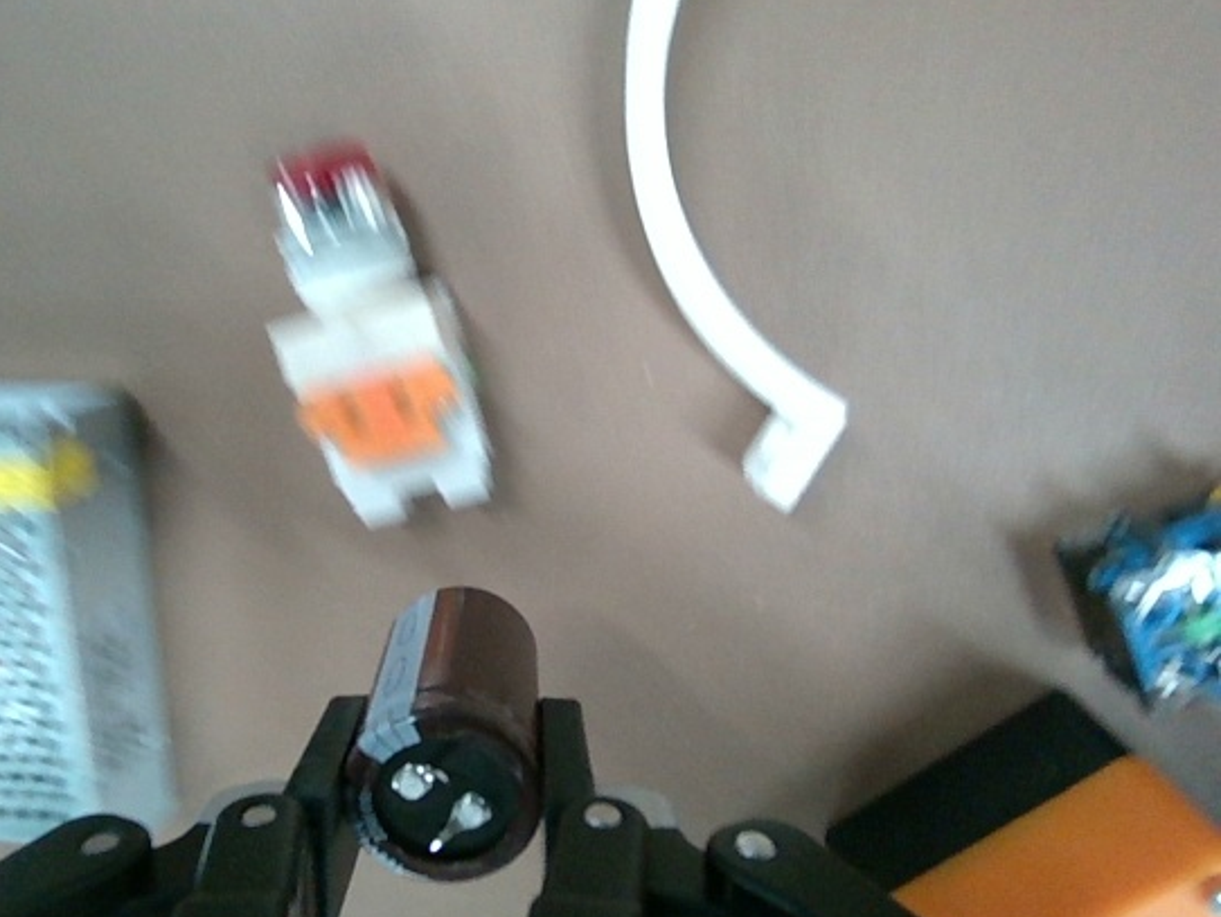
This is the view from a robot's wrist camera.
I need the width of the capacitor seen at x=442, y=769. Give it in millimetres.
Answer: 28 mm
